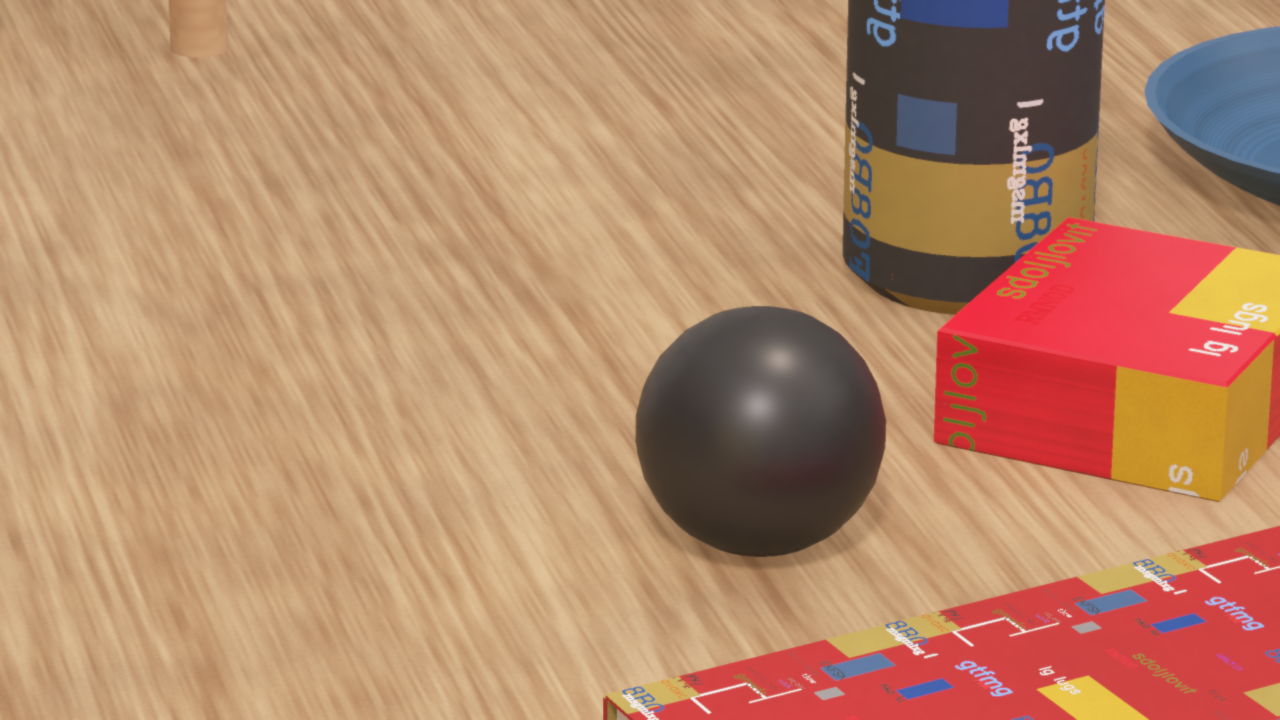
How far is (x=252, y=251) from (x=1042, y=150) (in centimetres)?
21.5

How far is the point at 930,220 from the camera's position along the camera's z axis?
1093mm

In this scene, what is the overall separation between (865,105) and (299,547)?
20.8 cm

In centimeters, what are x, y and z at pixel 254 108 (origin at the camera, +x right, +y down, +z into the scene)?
(-11.2, -7.3, 124.9)

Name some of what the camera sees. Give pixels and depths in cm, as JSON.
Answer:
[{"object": "box", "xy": [1119, 360], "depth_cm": 100.3}]

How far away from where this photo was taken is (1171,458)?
3.295ft

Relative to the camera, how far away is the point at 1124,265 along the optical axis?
1.058 metres

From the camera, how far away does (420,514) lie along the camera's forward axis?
0.996 metres

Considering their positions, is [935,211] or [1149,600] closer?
[1149,600]

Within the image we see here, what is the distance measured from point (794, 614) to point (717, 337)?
64 mm

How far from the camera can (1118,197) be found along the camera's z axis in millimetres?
1185

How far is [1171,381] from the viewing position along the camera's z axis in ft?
3.271

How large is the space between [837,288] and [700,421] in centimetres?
18.4

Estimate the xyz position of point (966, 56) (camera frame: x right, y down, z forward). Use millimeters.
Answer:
(82, -76, 1073)

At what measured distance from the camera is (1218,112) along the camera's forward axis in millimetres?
1215

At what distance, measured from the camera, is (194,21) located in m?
1.285

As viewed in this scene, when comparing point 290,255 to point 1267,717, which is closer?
point 1267,717
